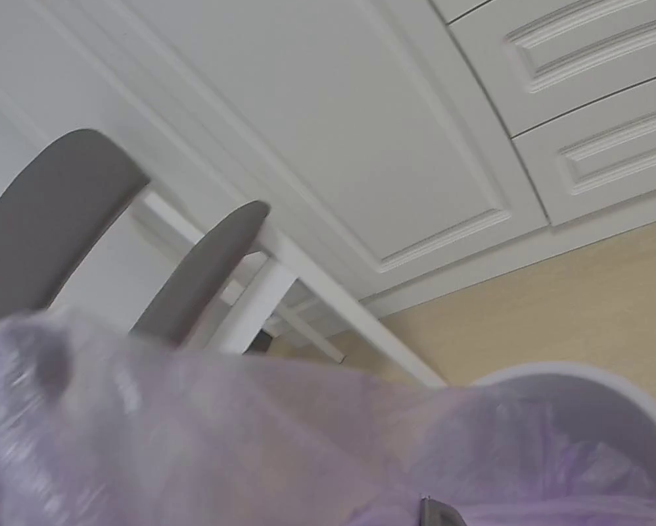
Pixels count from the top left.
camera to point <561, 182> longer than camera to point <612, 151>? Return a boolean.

true

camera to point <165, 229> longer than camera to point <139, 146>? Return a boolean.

true

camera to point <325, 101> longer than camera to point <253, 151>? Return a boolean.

false

